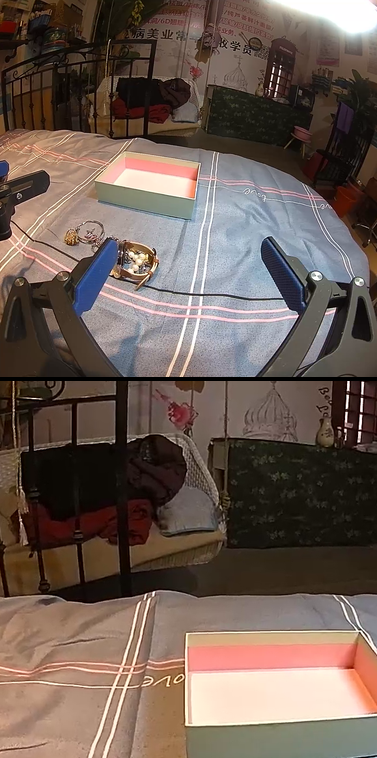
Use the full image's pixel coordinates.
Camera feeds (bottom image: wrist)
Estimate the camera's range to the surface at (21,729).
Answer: 0.363 m
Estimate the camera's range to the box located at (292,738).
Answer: 0.291 m
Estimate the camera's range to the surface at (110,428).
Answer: 2.681 m
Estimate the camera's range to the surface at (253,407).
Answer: 2.869 m
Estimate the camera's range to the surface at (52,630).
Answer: 0.573 m
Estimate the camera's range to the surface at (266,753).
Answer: 0.295 m
